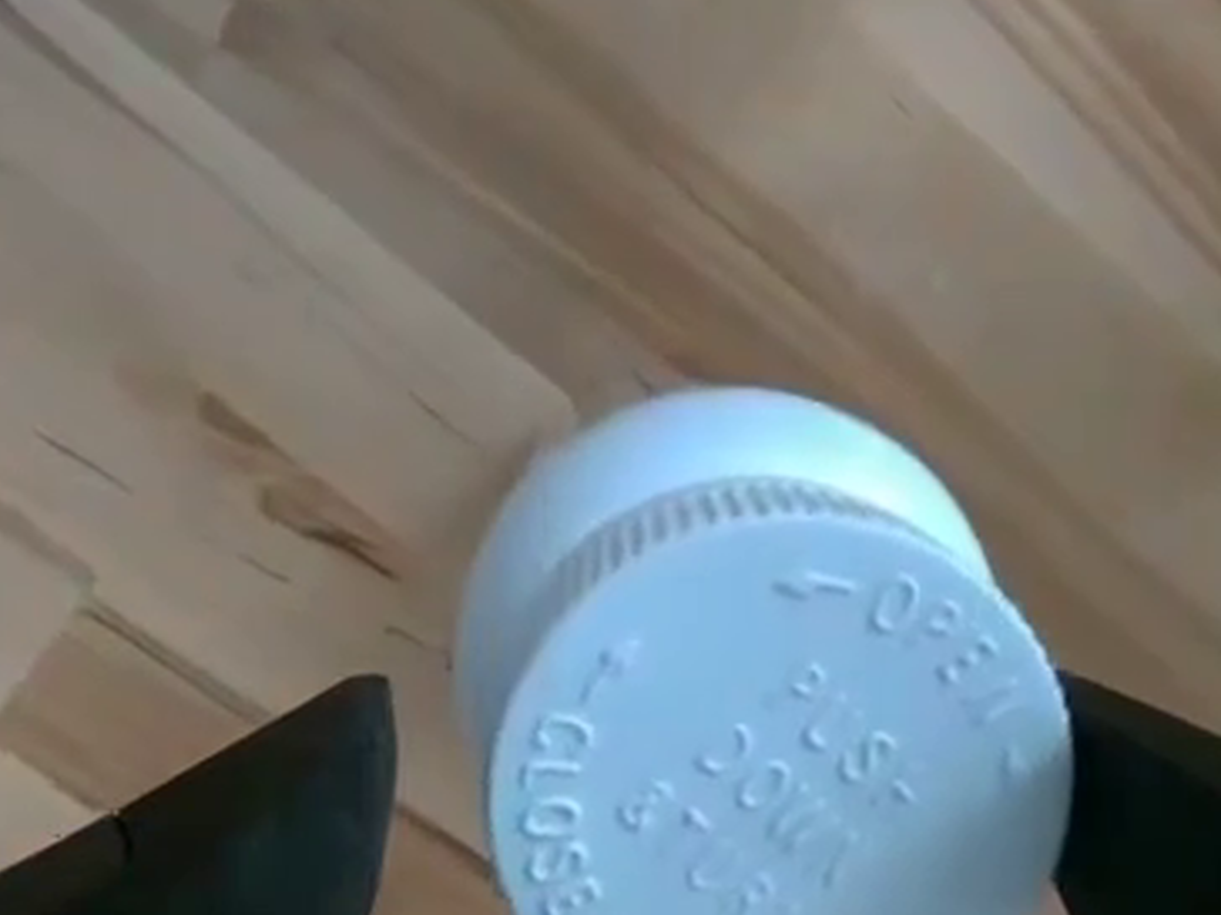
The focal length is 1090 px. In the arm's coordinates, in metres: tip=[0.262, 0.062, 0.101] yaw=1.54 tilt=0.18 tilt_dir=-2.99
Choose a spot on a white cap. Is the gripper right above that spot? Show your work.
White cap: pixel (756, 685)
Spot straight below the gripper: (721, 716)
Offset right in the picture ~ 0.002 m
Offset up in the picture ~ 0.010 m
Picture right, in the arm's axes = (cos(yaw), sin(yaw)) = (cos(1.54), sin(1.54)) = (0.031, 1.000)
Picture up, in the arm's axes = (-sin(yaw), cos(yaw)) = (-1.000, 0.031)
Move = offset right * picture right + offset up * picture up = 0.002 * (0.031, 1.000) + 0.010 * (-1.000, 0.031) = (-0.010, 0.002) m
Target = tip + move = (0.262, 0.062) + (-0.010, 0.002) = (0.252, 0.064) m
Distance to move = sqrt((-0.010)**2 + 0.002**2) = 0.010 m
Lined up (within 0.02 m)? 0.010 < 0.02, so yes
